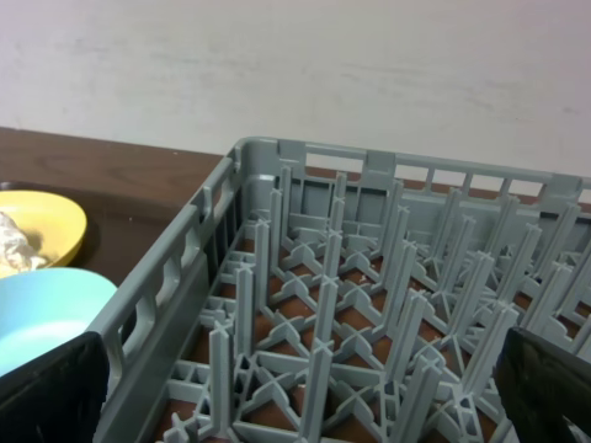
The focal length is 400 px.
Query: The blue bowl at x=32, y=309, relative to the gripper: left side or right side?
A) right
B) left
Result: B)
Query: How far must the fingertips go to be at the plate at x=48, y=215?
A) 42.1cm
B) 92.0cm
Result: A)
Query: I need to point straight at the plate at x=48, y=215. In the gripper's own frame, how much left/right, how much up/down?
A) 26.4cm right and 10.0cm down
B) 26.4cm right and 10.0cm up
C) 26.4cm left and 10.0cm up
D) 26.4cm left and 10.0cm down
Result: D)
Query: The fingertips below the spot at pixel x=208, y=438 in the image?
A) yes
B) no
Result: B)
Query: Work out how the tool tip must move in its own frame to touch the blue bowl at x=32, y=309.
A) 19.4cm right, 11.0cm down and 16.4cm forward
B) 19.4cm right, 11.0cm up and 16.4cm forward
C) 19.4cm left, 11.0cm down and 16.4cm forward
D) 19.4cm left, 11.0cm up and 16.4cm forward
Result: C)
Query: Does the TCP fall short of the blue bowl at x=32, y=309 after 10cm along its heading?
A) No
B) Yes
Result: B)
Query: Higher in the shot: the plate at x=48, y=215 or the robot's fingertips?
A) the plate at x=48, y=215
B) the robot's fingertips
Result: A)
